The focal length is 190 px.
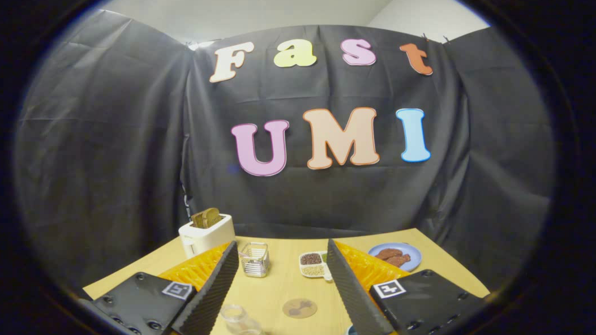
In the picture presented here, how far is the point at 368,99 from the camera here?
0.834 meters

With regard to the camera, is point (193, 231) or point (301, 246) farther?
point (301, 246)

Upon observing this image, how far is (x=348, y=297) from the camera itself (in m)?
0.080

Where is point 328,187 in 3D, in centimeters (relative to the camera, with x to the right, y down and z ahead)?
(14.4, 10.8, 85.9)

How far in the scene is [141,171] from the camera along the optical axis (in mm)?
678

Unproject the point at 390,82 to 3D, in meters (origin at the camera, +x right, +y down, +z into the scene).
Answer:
(0.513, -0.534, 0.822)

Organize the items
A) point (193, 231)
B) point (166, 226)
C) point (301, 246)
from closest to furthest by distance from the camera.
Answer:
point (193, 231)
point (301, 246)
point (166, 226)

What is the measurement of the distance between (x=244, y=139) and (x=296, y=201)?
16.96 inches

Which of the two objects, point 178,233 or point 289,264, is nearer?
point 289,264

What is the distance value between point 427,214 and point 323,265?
730 mm

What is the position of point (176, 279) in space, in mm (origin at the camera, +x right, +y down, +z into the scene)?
(-68, 73, 69)

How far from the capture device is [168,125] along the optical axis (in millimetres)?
834

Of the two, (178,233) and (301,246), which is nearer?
(301,246)

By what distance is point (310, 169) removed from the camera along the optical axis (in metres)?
0.862

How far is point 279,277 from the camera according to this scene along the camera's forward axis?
0.467 meters

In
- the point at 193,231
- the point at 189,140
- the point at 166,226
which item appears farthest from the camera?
the point at 189,140

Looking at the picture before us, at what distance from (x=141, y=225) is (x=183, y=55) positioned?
1.224 meters

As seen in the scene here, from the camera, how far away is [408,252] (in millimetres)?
501

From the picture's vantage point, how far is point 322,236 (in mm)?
869

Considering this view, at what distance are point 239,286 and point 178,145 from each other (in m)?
0.889

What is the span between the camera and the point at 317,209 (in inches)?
34.11

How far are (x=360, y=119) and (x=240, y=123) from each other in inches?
23.28

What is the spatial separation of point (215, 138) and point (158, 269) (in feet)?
2.510
